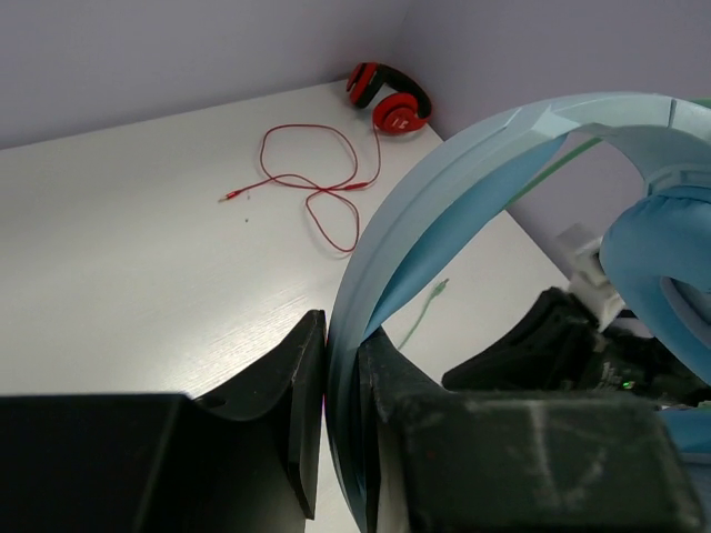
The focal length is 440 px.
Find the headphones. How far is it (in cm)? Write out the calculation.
Pixel: (403, 111)
Edge pixels: (355, 67), (421, 127)
Size in pixels = √((421 - 355)² + (127 - 67)²) = 89 px
Real size ≈ 16.6 cm
Distance from the camera = focal length × real size / size in pixels = 440 × 16.6 / 89 = 82.1 cm
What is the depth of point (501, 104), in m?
0.799
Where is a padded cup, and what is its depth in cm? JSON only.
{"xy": [656, 252], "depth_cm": 14.8}
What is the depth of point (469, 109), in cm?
85.3
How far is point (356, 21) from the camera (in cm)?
78.9
